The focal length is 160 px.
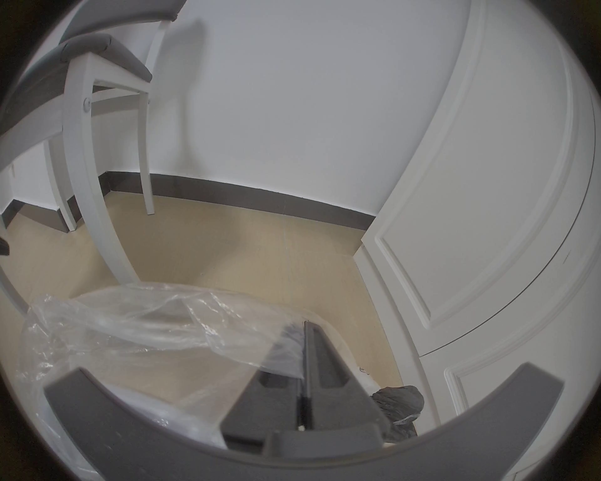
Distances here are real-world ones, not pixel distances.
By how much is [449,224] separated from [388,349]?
0.350m

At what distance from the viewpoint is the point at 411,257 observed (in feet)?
1.159

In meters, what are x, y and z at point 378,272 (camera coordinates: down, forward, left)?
(0.096, 0.464, -0.242)

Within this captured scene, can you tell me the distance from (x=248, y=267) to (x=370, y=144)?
0.598m

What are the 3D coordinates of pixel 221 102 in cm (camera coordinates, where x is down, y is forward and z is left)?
(-42.0, 36.4, 24.0)

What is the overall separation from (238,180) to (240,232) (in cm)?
20.0

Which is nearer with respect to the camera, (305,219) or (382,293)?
(382,293)

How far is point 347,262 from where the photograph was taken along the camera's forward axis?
582mm

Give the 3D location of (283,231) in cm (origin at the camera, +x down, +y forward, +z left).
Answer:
(-3.7, 59.7, 6.4)

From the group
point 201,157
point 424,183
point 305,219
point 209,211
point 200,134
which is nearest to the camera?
point 424,183

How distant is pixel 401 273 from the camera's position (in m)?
0.376

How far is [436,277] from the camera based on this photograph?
0.280 meters

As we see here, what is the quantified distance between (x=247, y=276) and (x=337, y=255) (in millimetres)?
337

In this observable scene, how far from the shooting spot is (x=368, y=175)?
1.999 ft

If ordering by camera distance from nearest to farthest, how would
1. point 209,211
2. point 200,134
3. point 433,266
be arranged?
point 433,266 < point 200,134 < point 209,211

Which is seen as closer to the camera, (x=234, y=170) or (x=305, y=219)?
(x=234, y=170)

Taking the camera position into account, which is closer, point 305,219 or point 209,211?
point 209,211

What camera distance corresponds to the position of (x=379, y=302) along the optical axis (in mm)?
442

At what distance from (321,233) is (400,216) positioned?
0.330m

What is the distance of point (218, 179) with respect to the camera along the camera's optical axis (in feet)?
1.753

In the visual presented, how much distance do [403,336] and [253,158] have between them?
70.0cm

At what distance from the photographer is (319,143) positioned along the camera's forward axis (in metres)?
0.504

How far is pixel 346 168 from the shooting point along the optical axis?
0.578 meters
